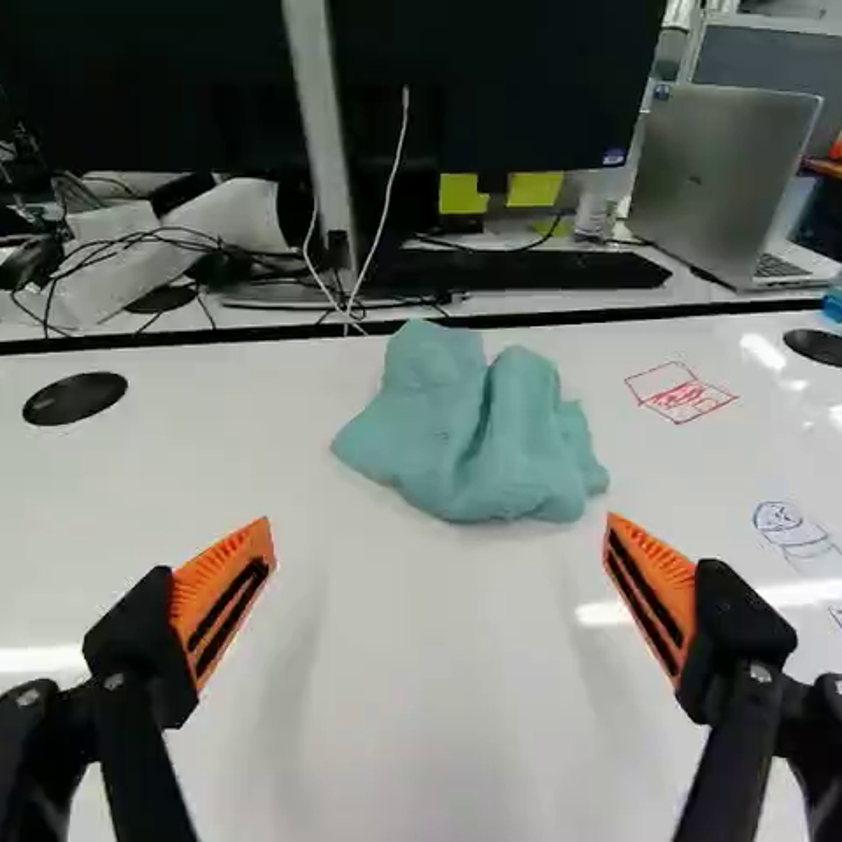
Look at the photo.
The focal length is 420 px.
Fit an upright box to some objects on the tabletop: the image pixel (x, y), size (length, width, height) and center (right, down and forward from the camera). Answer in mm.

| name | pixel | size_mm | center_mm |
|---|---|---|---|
| teal cloth | [462, 437] | [208, 183, 46] | [49, -1, 347] |

